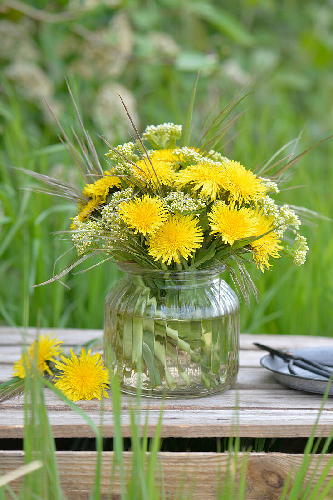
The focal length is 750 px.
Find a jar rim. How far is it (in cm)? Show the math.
Location: (168, 272)
Edge pixels: (117, 266), (224, 270)
Size in the image = √((224 − 117)² + (270 − 266)²) = 107 px
True size ≈ 8.4 cm
Distance = focal length × true size ÷ size in the image = 750 × 8.4 ÷ 107 = 58.9 cm
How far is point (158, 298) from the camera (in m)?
0.586
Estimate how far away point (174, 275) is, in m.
0.581
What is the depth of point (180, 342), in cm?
57.8
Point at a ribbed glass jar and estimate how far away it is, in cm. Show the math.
Location: (172, 332)
Edge pixels: (105, 300), (237, 363)
Size in the image = √((237 − 105)² + (363 − 300)²) = 146 px
True size ≈ 11.4 cm
Distance = focal length × true size ÷ size in the image = 750 × 11.4 ÷ 146 = 58.6 cm
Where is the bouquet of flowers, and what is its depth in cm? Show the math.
Location: (176, 234)
Edge pixels: (176, 384), (193, 92)
Size in the image = √((193 − 176)² + (384 − 92)²) = 292 px
True size ≈ 22.5 cm
Distance = focal length × true size ÷ size in the image = 750 × 22.5 ÷ 292 = 57.8 cm
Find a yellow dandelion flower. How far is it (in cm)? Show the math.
Location: (265, 242)
Edge pixels: (261, 208), (264, 271)
Size in the image = √((264 − 261)² + (271 − 208)²) = 63 px
True size ≈ 4.9 cm
Distance = focal length × true size ÷ size in the image = 750 × 4.9 ÷ 63 = 58.3 cm
